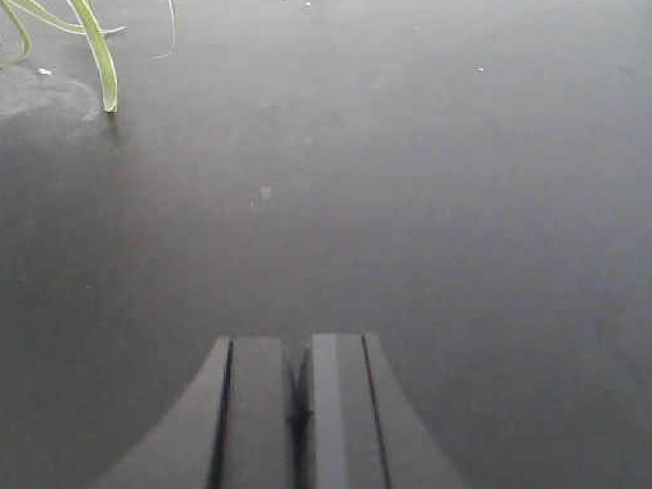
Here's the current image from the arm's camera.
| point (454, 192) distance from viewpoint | 408 mm |
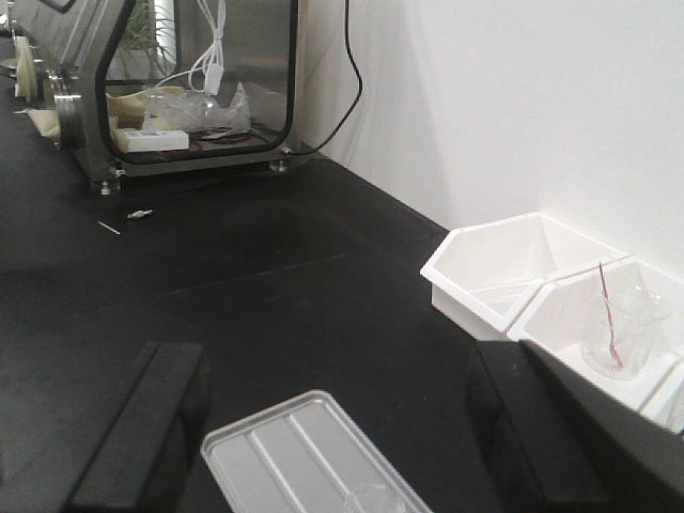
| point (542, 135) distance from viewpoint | 810 mm |
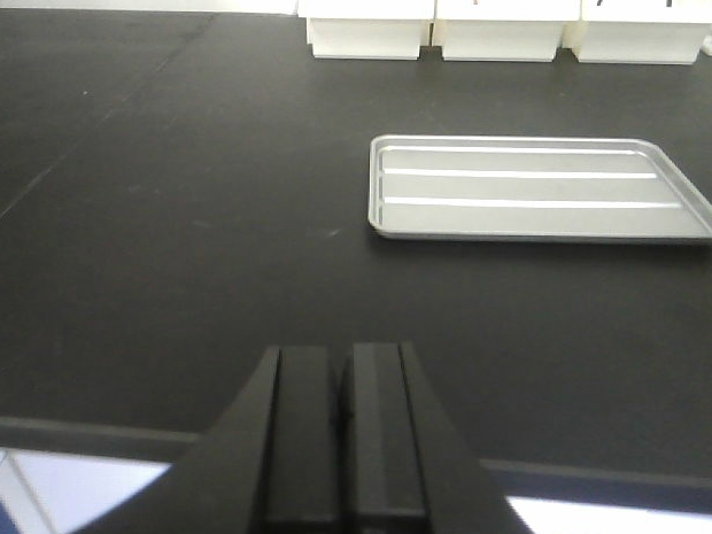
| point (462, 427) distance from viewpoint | 274 mm |
